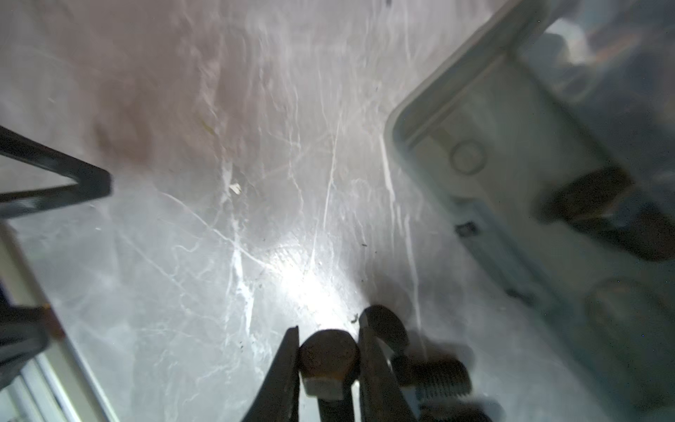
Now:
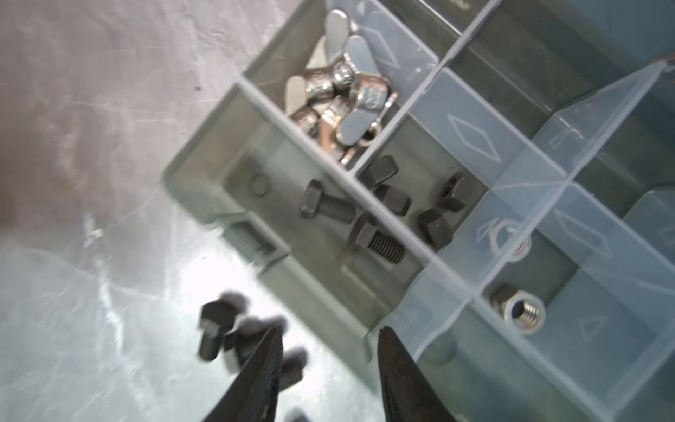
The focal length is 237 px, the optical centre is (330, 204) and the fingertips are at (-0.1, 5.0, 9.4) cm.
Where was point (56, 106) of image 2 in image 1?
[202, 24]
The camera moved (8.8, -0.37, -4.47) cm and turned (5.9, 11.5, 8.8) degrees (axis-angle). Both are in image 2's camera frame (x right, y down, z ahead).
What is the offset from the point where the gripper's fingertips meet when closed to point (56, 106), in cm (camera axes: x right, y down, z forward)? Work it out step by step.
Match in image 1: (202, 24)
Lens distortion: small
Corrected for the turn = (202, 24) rotated by (-5.9, -11.5, -8.8) degrees = (117, 63)
Disparity in x = 117 - 56 = 61 px
Pixels from centre = 117 - 330 = -213 px
Depth = (focal length * move right - pixels from centre * move ahead) / disparity = (237 * 8.8 - (-213) * (-4.47)) / 61 = (2085.6 - 952.11) / 61 = 1133.49 / 61 = 18.6 cm
Right of the camera ≈ -21.6 cm
Down from the camera ≈ -7.3 cm
Offset = (right, down, depth) - fingertips = (-21.6, -7.3, 18.6) - (-0.1, 5.0, 9.4) = (-21.5, -12.3, 9.2) cm
If I closed now, would that point be between the fingertips? no
